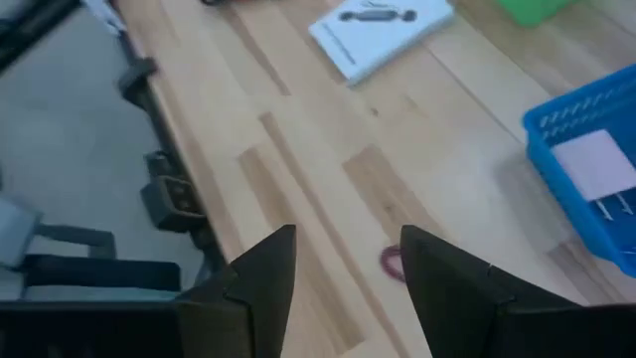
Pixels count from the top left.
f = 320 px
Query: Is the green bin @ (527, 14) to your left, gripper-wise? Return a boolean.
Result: false
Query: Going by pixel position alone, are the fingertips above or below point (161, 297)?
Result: above
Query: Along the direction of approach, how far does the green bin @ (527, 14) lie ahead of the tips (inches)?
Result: 8.5 inches
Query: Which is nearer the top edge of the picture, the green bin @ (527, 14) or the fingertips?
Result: the green bin @ (527, 14)
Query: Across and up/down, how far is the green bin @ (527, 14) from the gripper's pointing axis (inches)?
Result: right: 6.7 inches, then up: 3.7 inches
